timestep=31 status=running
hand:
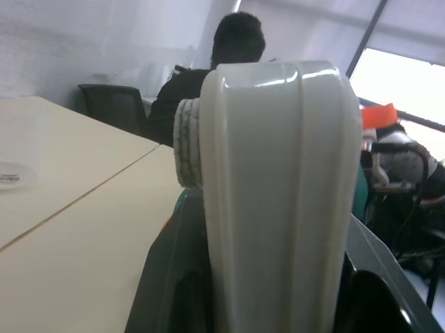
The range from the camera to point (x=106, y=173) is 19.8 inches.
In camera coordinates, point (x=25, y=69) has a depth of 32.0 inches.
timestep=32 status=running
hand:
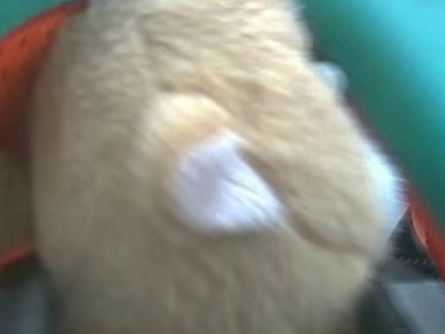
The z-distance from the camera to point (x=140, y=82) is 3.0 inches.
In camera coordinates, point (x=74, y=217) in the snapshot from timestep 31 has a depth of 14.9 inches.
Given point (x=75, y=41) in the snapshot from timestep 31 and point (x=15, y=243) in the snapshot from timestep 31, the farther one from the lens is point (x=75, y=41) in the snapshot from timestep 31.
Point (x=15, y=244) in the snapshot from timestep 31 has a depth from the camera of 12.1 inches.
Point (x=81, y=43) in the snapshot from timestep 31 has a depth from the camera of 36.3 inches.
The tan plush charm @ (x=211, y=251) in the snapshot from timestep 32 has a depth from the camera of 3.1 inches.
